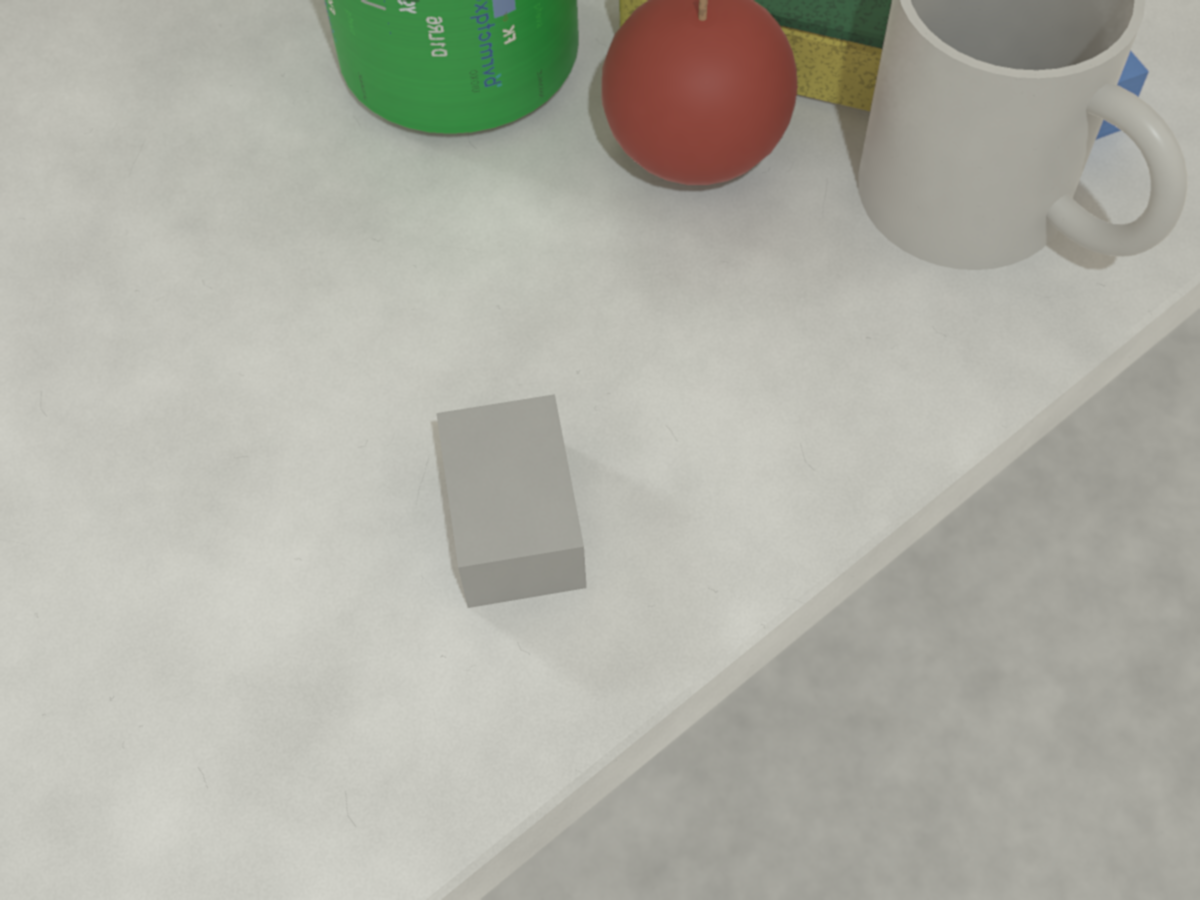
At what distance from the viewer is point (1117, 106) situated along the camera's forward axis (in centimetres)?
41.8

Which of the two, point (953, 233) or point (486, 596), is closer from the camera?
point (486, 596)

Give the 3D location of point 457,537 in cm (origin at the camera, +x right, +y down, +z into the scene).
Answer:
(-3.9, 2.4, 40.7)

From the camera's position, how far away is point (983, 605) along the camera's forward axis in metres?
1.30

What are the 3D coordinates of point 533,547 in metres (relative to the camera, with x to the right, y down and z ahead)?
(-0.018, 0.027, 0.405)

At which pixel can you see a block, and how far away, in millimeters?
[511, 501], 412 millimeters

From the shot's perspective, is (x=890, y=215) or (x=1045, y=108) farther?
(x=890, y=215)

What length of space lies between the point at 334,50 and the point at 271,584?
215 millimetres

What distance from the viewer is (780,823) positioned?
3.946ft

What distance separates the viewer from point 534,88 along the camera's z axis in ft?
1.66

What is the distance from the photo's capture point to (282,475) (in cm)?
44.9

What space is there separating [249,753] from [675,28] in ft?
0.83

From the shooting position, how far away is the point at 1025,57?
1.595 ft

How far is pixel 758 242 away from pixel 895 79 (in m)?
0.07

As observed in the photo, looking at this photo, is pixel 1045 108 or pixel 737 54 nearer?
pixel 1045 108

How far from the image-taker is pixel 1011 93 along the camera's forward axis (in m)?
0.41

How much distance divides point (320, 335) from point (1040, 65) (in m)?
0.25

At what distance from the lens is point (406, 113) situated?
0.51 metres
